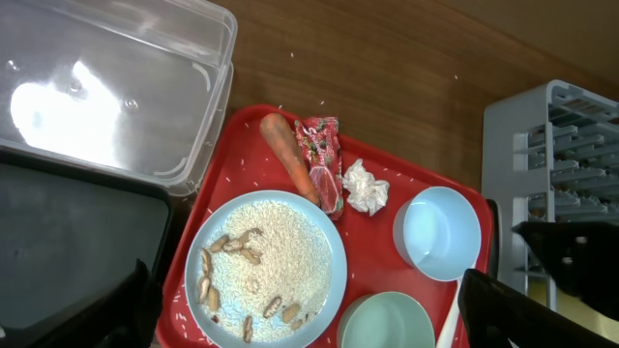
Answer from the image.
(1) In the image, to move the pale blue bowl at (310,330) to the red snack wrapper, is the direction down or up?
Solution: Up.
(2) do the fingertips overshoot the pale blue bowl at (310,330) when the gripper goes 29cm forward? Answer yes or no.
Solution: Yes.
